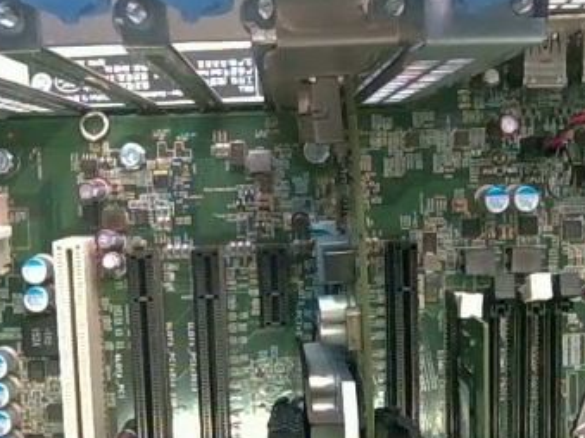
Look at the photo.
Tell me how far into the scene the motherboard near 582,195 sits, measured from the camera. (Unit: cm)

21.9 cm

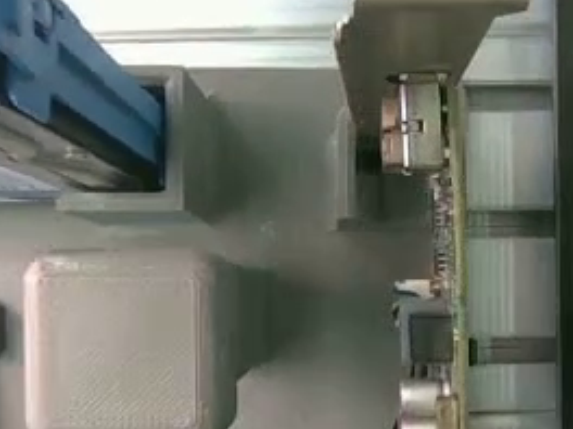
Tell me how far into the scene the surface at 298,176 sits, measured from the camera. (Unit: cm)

26.9 cm

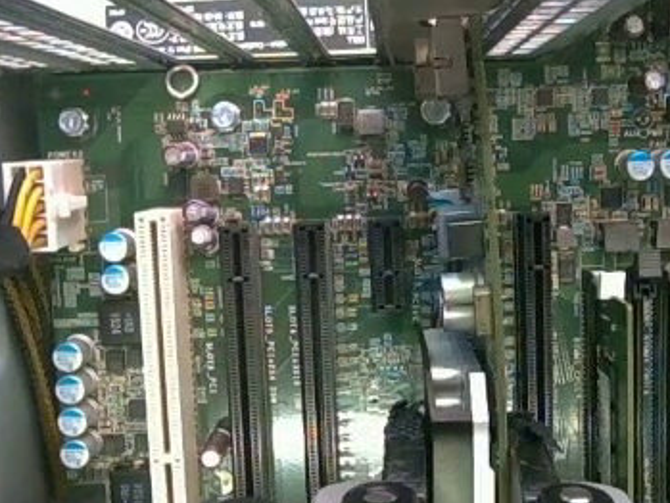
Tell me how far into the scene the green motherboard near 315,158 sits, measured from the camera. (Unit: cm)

21.3 cm

